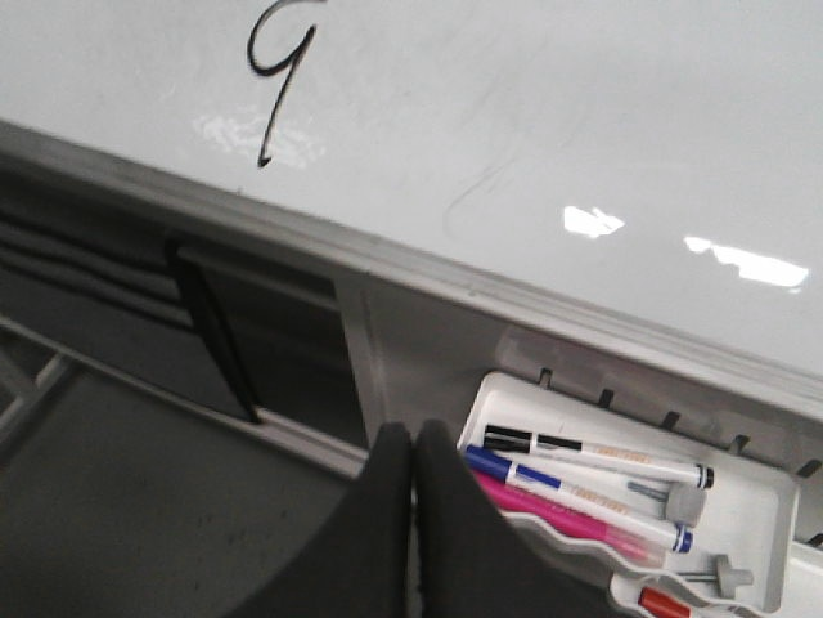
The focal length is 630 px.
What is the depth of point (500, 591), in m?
0.07
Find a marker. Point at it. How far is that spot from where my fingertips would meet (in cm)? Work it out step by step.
Where the fingertips would meet: at (420, 466), depth ~ 11.7 cm
Marker: at (502, 438), depth ~ 42.0 cm
Forward = object depth - fingertip depth = 42.0 - 11.7 = 30.3 cm
Right of the fingertips ~ 5.6 cm
Down from the fingertips ~ 6.3 cm
Distance = sqrt(forward**2 + right**2 + down**2) = sqrt(30.3**2 + 5.6**2 + 6.3**2) = 31.5 cm
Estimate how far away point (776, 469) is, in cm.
38.6
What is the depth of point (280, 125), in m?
0.33
